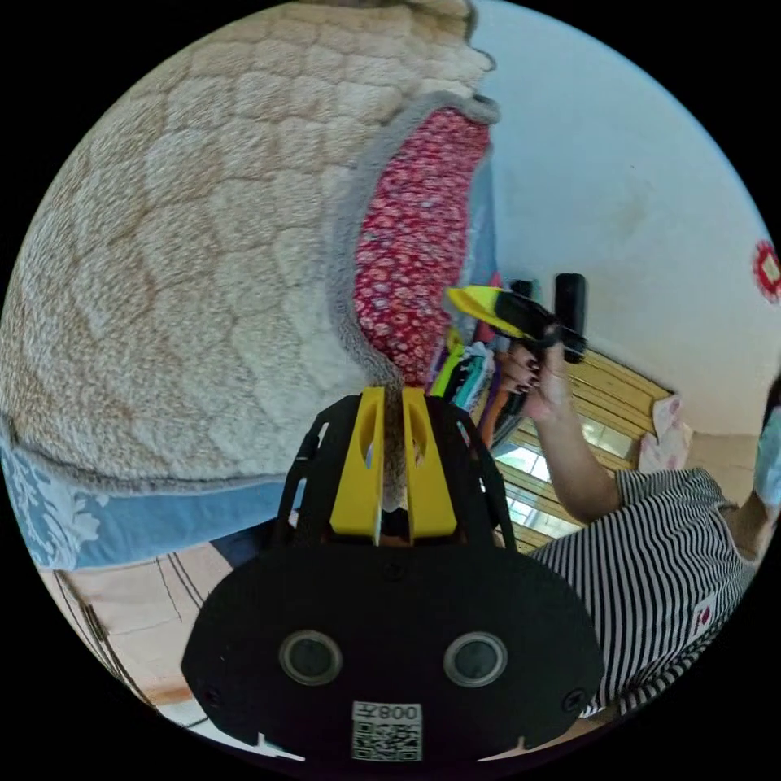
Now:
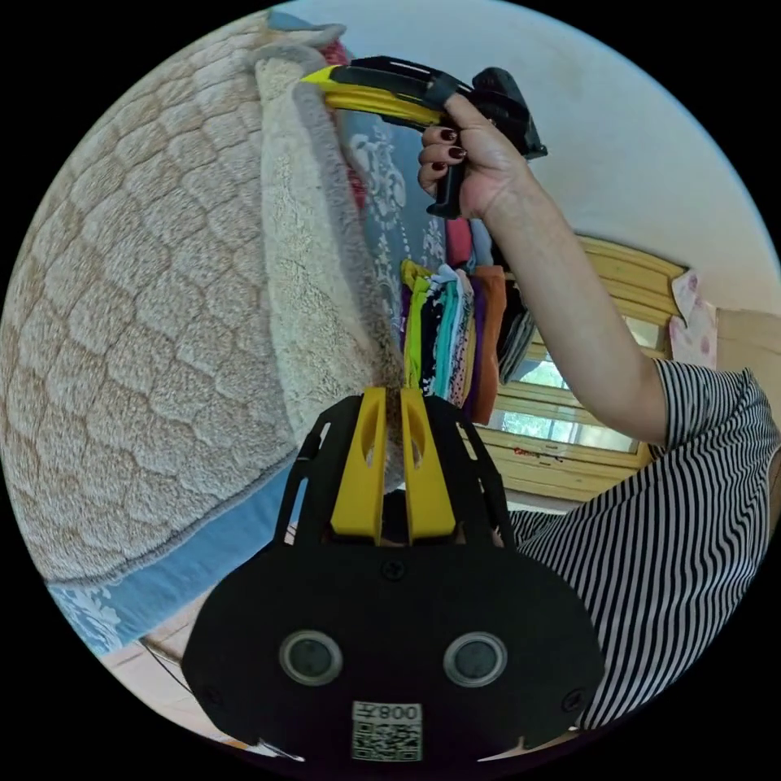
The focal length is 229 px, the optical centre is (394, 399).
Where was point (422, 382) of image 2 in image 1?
hidden
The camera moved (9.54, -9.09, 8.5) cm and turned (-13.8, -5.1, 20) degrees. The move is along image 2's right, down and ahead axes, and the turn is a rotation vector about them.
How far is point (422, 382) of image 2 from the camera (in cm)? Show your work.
Match in image 1: hidden, so can't triangulate
Depth by eye ≈ 57.6 cm
